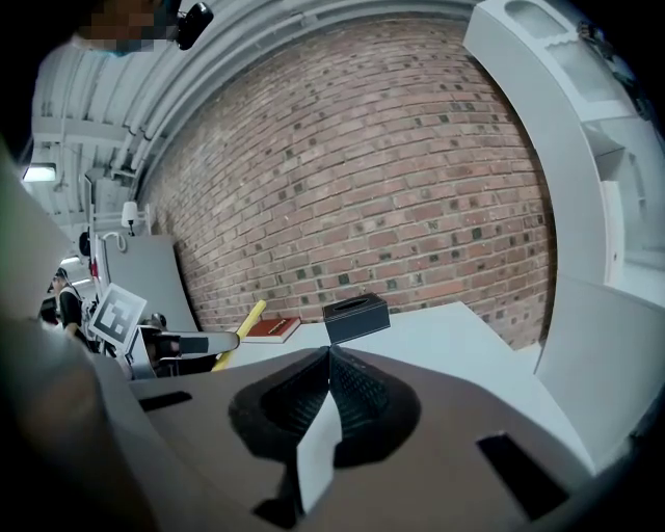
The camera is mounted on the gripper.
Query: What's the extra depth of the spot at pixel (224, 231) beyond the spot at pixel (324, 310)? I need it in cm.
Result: 20.7 cm.
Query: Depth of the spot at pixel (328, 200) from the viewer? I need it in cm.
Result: 56.9 cm.
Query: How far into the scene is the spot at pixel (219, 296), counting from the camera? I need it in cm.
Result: 83.0 cm.
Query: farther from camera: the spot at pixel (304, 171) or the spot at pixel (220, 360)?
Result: The spot at pixel (304, 171).
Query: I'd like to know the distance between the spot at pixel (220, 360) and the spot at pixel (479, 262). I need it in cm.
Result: 76.4 cm.
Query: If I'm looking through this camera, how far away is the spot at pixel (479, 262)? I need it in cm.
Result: 45.7 cm.
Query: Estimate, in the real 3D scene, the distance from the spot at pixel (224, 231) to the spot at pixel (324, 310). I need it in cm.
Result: 67.5 cm.
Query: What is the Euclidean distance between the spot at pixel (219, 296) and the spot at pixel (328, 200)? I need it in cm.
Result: 84.4 cm.
